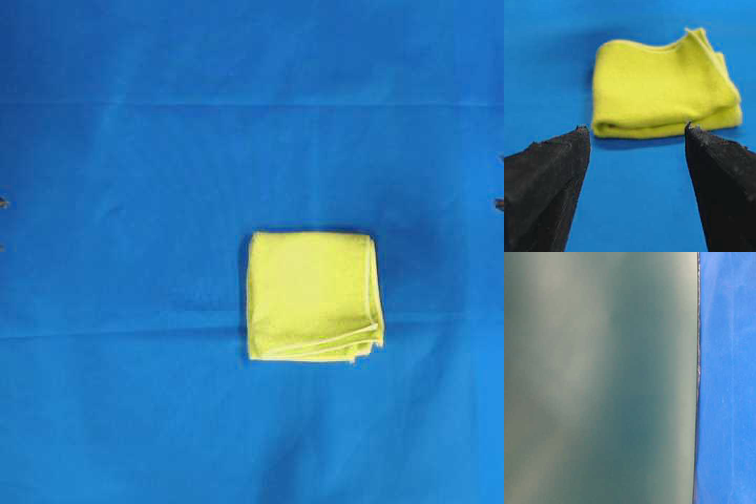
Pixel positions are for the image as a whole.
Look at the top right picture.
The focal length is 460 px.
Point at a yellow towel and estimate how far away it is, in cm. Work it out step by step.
Position in the image: (660, 88)
Opposite edges: (592, 95), (728, 76)
Apparent size = √((728 − 592)² + (95 − 76)²) = 137 px
Real size ≈ 14.0 cm
Depth = focal length × real size ÷ apparent size = 460 × 14.0 ÷ 137 = 47.0 cm
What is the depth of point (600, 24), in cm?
64.3
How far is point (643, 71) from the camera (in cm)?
50.8
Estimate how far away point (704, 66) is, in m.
0.490
